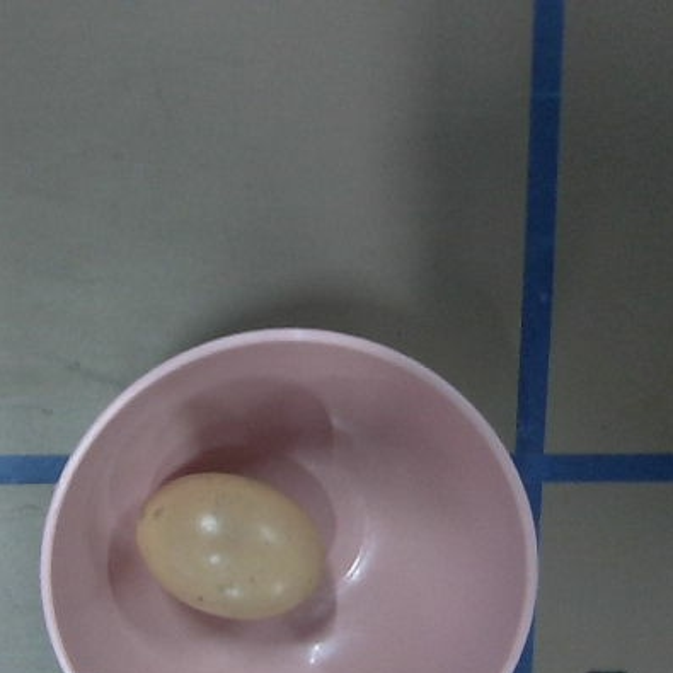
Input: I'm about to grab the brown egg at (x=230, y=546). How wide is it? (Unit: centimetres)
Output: About 6 cm across.
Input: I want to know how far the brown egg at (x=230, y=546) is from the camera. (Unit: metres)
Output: Close to 0.23 m.
